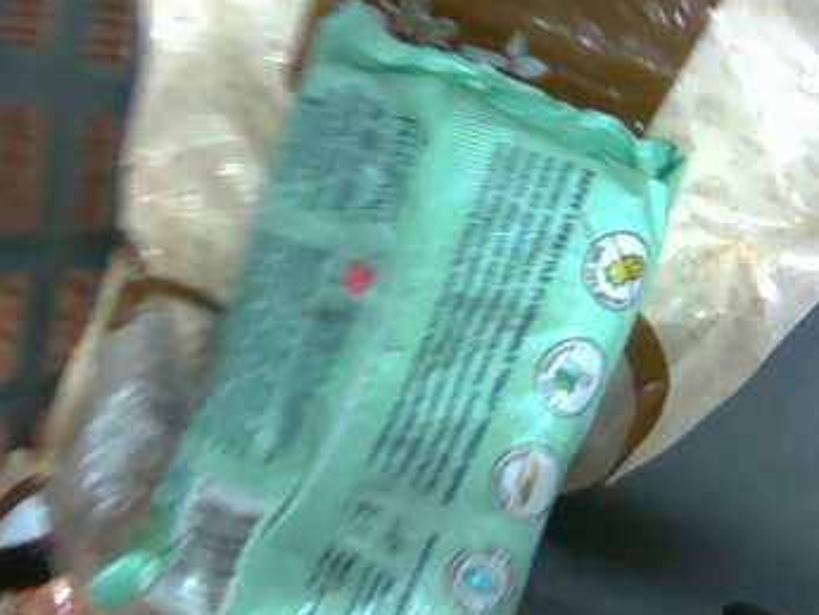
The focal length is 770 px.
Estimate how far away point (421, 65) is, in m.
0.140
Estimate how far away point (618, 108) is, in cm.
13.7
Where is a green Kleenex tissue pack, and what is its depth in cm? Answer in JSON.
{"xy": [461, 224], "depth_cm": 13.6}
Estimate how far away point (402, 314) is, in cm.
14.1
